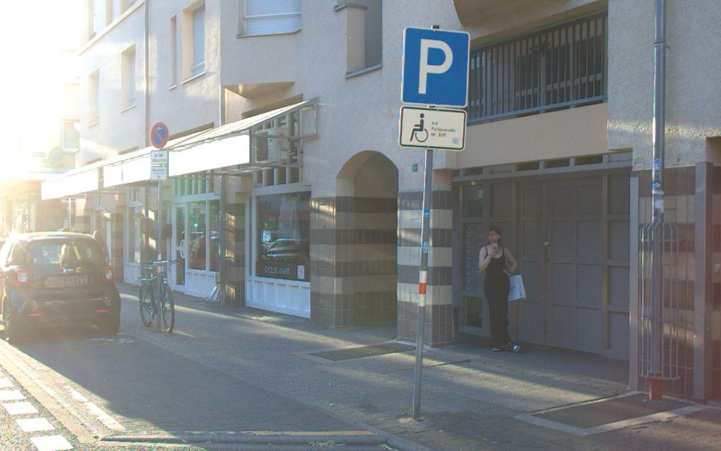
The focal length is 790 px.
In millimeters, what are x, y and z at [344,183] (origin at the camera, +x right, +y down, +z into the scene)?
(-267, -651, 12816)

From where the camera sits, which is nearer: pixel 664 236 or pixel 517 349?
pixel 664 236

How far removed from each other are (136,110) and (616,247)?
50.8 feet

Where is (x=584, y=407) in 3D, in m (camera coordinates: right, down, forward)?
(2.02, 1.56, 7.23)

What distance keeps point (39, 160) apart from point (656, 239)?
1307 inches

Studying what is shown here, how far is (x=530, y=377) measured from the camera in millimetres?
8579

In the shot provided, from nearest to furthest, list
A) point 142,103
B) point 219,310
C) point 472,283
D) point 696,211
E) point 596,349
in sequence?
point 696,211
point 596,349
point 472,283
point 219,310
point 142,103

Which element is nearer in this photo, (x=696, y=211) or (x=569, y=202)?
(x=696, y=211)

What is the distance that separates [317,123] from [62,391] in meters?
6.43

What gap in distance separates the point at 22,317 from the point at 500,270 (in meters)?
6.75

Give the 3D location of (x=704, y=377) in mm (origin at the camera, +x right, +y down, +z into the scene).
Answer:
(3103, 1312, 7295)

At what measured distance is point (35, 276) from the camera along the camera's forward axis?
11.4 metres

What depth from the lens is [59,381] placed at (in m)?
8.63

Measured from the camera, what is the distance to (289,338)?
11806 mm

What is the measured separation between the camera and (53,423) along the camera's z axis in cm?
681

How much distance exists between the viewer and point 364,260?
524 inches

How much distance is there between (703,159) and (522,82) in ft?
14.1

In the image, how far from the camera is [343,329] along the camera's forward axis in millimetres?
12740

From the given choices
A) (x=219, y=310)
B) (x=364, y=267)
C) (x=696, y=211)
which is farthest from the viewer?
(x=219, y=310)

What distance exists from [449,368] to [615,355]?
222 cm

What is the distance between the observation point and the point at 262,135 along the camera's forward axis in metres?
14.1

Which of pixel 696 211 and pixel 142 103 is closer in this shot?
pixel 696 211

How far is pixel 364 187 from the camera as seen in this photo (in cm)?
1339
